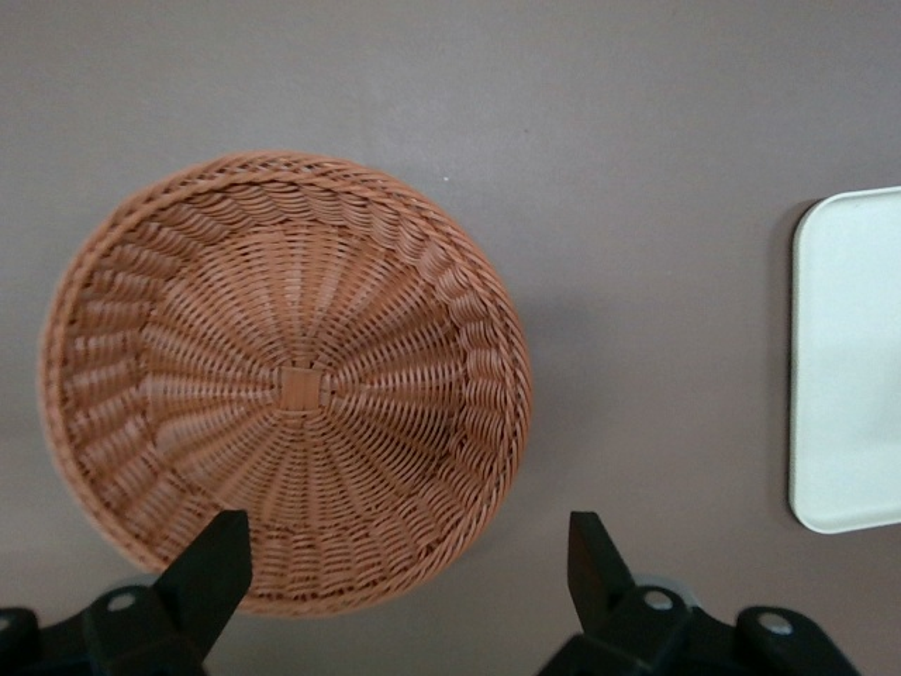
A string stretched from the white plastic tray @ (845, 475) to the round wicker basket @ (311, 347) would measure 0.42m.
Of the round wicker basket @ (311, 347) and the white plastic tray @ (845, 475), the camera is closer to the round wicker basket.
